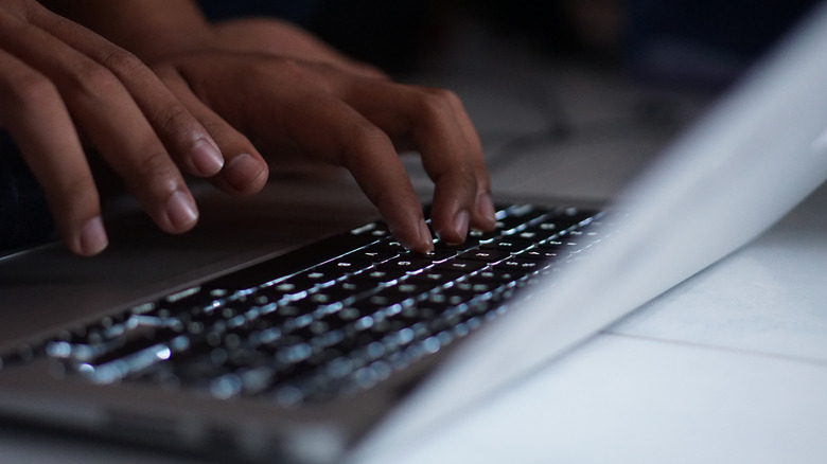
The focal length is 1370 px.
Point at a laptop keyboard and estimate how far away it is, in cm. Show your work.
Position in the image: (329, 310)
Edges: (66, 370), (600, 238)
Size in the image = √((600 − 66)² + (370 − 238)²) = 550 px
True size ≈ 21.0 cm
Distance from the camera = focal length × true size / size in the image = 1370 × 21.0 / 550 = 52.3 cm
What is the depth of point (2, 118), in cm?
60.6
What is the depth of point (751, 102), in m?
0.51
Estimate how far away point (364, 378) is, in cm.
46.4
